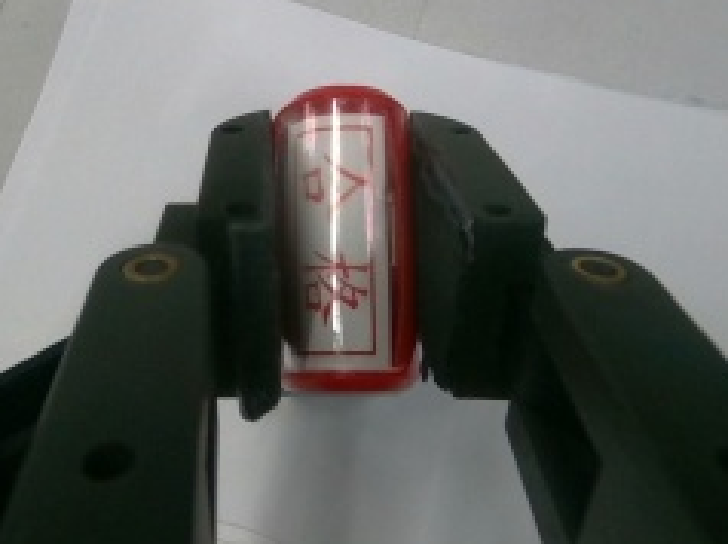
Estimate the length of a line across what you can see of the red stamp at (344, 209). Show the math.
Real size ≈ 4.8 cm
Opposite edges: (340, 86), (351, 388)
Size in the image = √((351 − 340)² + (388 − 86)²) = 302 px
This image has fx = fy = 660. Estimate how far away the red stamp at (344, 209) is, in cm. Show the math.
Depth = focal length × real size / size in the image = 660 × 4.8 / 302 = 10.5 cm
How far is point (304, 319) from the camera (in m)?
0.101
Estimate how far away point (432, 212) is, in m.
0.097
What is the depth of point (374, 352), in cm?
9.9
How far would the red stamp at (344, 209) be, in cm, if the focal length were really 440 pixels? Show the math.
Depth = focal length × real size / size in the image = 440 × 4.8 / 302 = 7.0 cm
